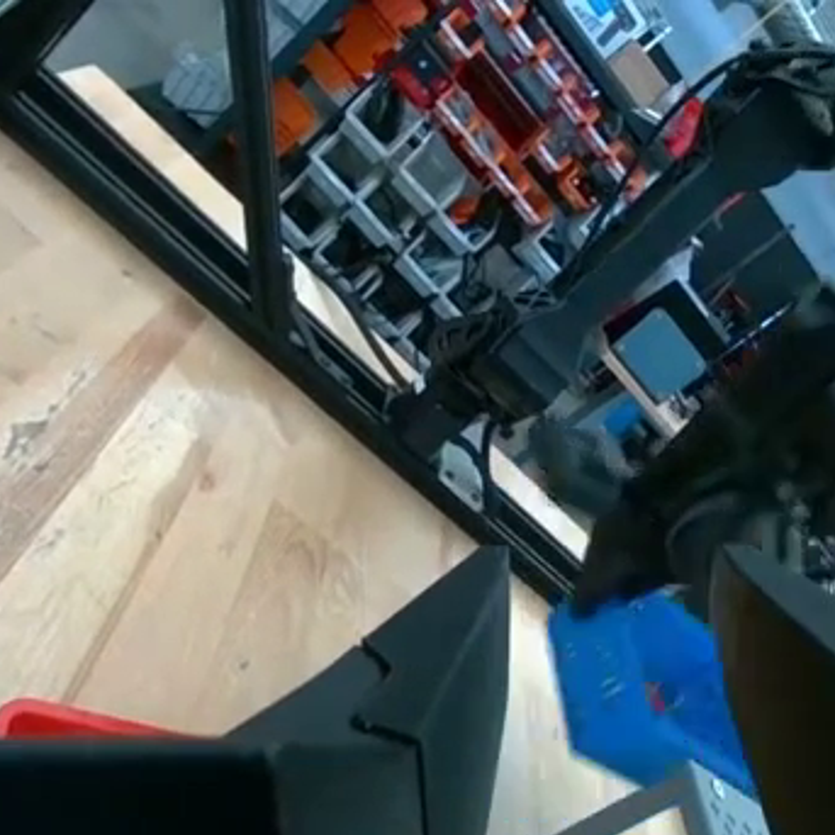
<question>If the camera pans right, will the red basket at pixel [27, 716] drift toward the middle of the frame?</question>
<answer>no</answer>
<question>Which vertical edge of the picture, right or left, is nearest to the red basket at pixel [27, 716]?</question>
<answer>left</answer>
